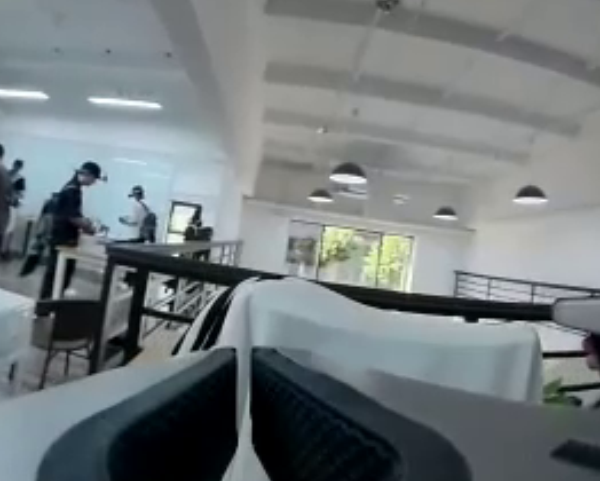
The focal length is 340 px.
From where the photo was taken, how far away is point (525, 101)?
4.86 m

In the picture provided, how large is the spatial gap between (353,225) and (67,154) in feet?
17.20

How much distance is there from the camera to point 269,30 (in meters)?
3.87

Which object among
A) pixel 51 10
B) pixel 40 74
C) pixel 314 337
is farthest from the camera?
pixel 40 74

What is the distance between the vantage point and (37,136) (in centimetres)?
493.0

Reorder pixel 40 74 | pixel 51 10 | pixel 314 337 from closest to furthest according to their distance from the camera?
pixel 314 337, pixel 51 10, pixel 40 74

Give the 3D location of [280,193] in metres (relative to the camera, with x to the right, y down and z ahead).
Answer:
(-0.357, -0.880, 6.504)

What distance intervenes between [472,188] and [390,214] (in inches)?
70.66

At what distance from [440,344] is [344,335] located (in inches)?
2.84

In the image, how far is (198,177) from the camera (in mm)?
5457

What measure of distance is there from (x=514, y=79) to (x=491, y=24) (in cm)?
130.3

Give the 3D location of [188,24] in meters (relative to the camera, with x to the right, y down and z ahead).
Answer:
(-0.539, -1.086, 1.465)

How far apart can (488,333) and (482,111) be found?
5886 millimetres

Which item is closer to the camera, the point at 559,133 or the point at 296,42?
the point at 296,42

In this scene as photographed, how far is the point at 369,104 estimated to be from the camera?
18.040 feet

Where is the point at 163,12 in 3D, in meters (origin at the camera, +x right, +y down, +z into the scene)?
(-0.643, -1.105, 1.368)

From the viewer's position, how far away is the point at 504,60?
153.49 inches

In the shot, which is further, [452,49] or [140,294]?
[452,49]

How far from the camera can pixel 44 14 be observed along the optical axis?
10.629ft

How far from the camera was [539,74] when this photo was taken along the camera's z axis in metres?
4.04

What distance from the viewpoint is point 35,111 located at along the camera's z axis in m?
4.78

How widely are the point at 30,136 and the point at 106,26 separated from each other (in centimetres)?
278.1

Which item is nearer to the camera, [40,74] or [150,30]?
[150,30]
